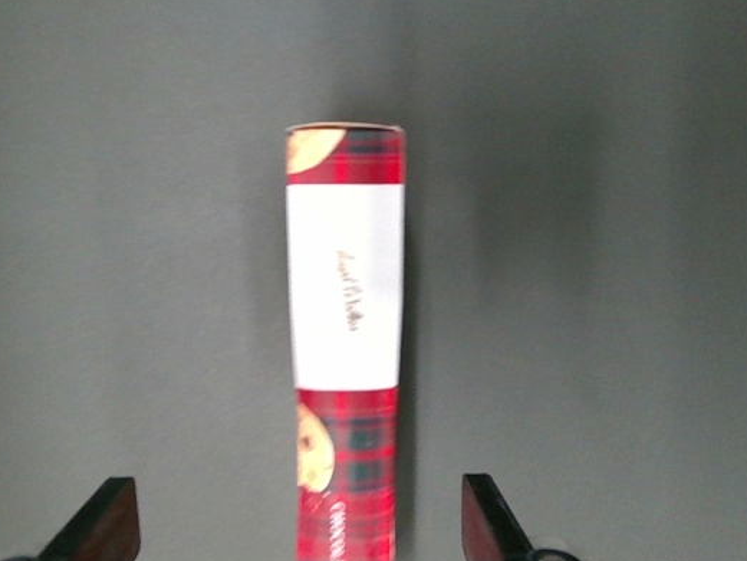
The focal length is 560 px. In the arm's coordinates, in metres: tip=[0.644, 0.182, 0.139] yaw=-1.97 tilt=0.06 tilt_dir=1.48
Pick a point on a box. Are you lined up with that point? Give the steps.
Box: at (346, 377)
Where the gripper would land: (308, 420)
Offset right in the picture ~ 0.014 m
Offset up in the picture ~ 0.018 m
Picture right, in the arm's axes = (cos(yaw), sin(yaw)) = (cos(-1.97), sin(-1.97)) = (-0.389, -0.921)
Picture up, in the arm's axes = (-sin(yaw), cos(yaw)) = (0.921, -0.389)
Move = offset right * picture right + offset up * picture up = 0.014 * (-0.389, -0.921) + 0.018 * (0.921, -0.389) = (0.011, -0.020) m
Target = tip + move = (0.644, 0.182) + (0.011, -0.020) = (0.655, 0.162) m
Length of the move = sqrt(0.011**2 + (-0.020)**2) = 0.023 m
Lined up (within 0.02 m)? 0.023 >= 0.02, so no
